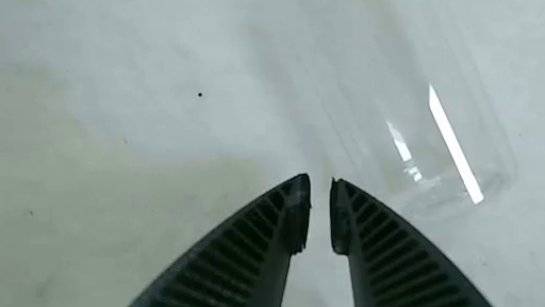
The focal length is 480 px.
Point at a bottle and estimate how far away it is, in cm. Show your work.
Location: (415, 126)
Edges: (307, 80), (437, 16)
Span in the image = √((437 − 307)² + (80 − 16)²) = 145 px
Actual span ≈ 4.7 cm
Depth = focal length × actual span / span in the image = 480 × 4.7 / 145 = 15.6 cm
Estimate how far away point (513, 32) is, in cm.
15.8
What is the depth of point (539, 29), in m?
0.158
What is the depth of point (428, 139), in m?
0.158
